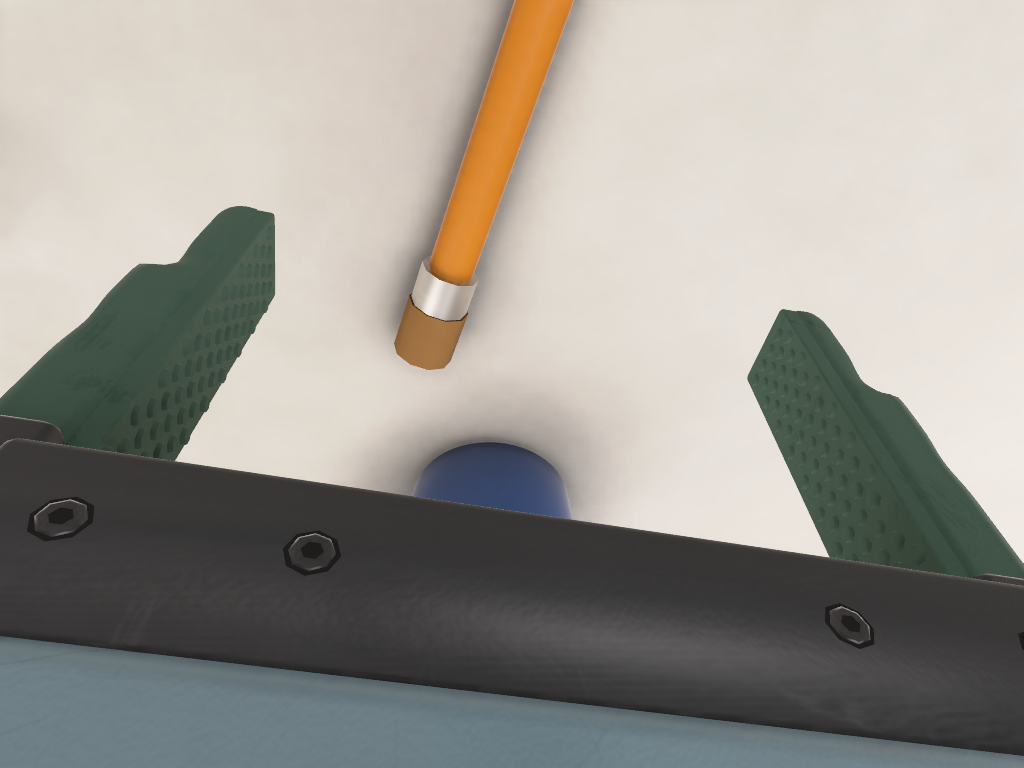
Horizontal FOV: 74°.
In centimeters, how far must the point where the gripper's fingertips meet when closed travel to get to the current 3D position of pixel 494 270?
16.7

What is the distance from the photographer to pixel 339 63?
10.38 inches

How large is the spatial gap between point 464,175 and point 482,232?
0.024 meters

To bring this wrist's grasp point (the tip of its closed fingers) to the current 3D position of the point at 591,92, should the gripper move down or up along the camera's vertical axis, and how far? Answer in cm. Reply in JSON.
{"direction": "up", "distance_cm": 9.7}

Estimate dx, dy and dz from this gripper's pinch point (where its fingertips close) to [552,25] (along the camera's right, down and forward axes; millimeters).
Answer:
(10, -107, 87)

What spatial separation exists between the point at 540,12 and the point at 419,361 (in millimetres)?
150

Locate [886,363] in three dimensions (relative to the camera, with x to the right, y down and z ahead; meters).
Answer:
(0.189, -0.010, 0.342)

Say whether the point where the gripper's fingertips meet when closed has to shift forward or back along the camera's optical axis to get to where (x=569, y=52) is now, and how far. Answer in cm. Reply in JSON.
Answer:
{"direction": "forward", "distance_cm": 10.9}

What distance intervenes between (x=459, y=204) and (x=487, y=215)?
0.040ft

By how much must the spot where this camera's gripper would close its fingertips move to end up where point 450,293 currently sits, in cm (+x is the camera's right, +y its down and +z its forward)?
(-3.0, -2.1, 14.1)

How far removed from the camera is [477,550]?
0.206 ft

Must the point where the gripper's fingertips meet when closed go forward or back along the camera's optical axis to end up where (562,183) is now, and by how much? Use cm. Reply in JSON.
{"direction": "forward", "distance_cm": 13.9}

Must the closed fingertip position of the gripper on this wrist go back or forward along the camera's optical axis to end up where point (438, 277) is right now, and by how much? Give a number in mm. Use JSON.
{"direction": "forward", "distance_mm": 139}

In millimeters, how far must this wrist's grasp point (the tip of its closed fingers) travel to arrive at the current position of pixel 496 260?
165

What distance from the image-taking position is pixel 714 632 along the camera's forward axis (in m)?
0.061

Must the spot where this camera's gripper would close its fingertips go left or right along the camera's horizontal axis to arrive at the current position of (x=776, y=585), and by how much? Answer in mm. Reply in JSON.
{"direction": "right", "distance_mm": 22}

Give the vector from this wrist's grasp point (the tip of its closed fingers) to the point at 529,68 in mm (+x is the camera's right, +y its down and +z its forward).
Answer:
(3, -96, 94)

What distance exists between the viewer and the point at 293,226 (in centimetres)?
30.3

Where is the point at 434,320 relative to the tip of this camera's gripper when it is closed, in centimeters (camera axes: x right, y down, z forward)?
(-3.8, -0.9, 14.8)

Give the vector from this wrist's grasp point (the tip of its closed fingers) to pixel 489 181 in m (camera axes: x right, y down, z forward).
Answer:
(-0.013, -0.062, 0.117)
